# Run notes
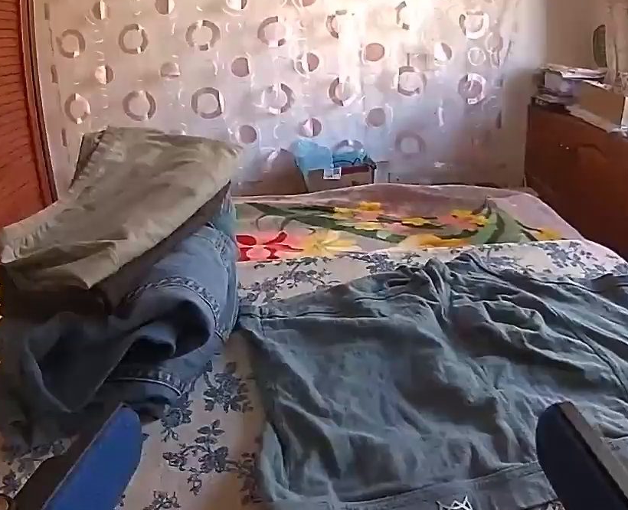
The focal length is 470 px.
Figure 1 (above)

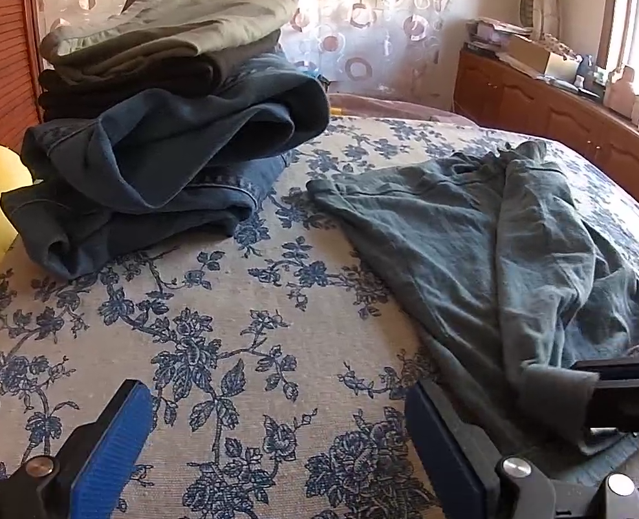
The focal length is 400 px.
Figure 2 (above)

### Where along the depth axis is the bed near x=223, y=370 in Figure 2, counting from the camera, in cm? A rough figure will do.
It's roughly 17 centimeters from the lens.

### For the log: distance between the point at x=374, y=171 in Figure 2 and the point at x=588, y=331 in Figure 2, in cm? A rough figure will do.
Just about 22 centimeters.

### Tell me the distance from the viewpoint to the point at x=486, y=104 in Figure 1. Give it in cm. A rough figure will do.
It's 216 centimeters away.

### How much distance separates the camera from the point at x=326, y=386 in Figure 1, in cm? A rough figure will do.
I'd estimate 33 centimeters.

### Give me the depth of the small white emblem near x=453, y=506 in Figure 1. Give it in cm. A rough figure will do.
About 23 centimeters from the camera.

